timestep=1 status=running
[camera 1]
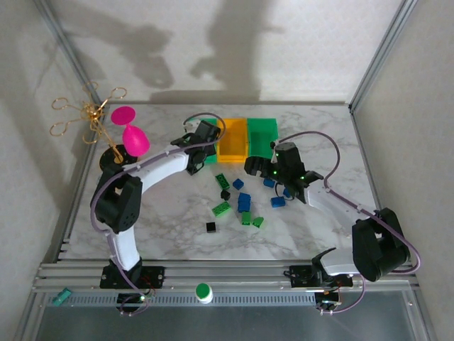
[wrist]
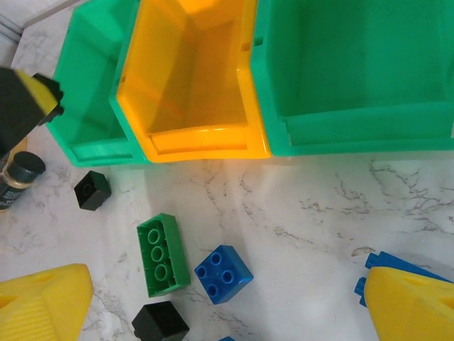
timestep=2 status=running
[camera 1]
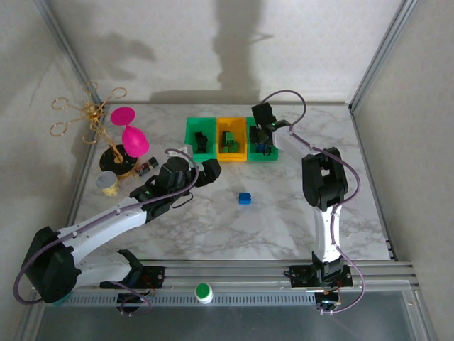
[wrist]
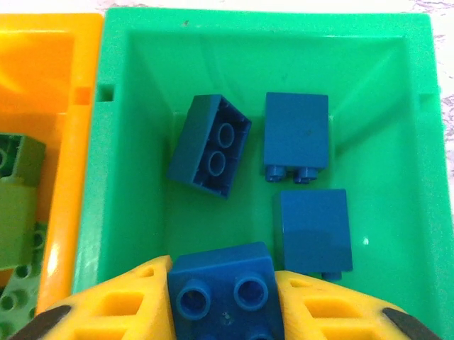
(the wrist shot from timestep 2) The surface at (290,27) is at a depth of 10.1 cm.
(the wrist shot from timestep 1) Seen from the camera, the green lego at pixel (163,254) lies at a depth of 23.5 cm.
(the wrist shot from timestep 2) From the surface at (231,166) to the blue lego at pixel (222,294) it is 8.7 cm.
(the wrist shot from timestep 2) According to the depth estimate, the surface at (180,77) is 13.0 cm from the camera.
